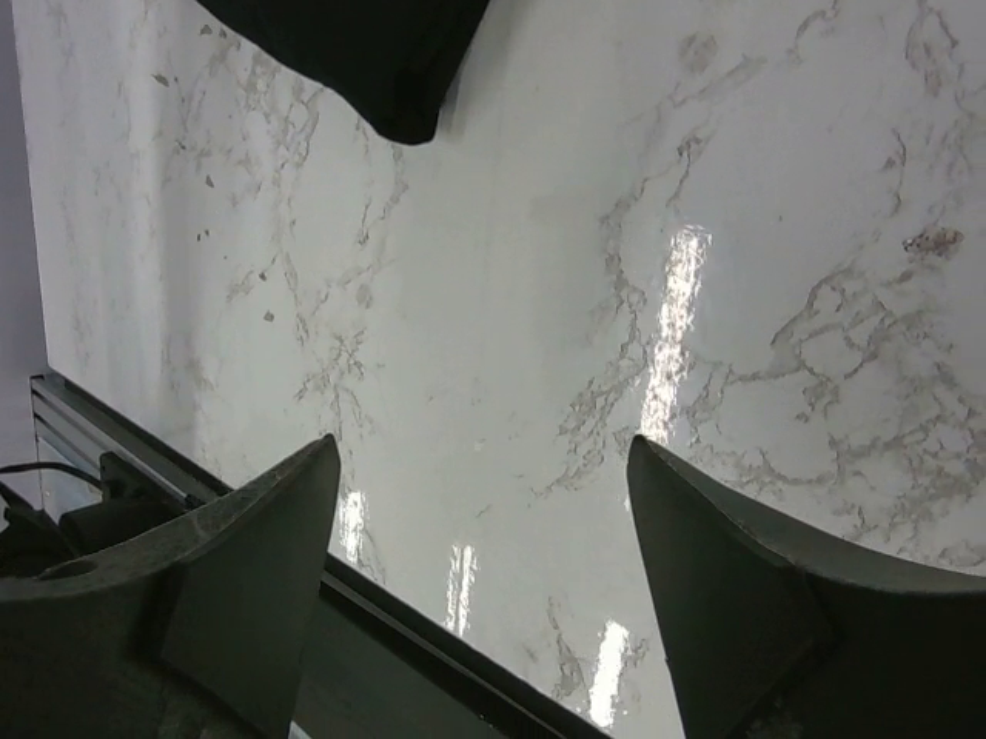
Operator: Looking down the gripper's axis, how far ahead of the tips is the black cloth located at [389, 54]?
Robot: Looks like 19.5 cm.
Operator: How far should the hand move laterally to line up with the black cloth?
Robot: Maybe 4.1 cm left.
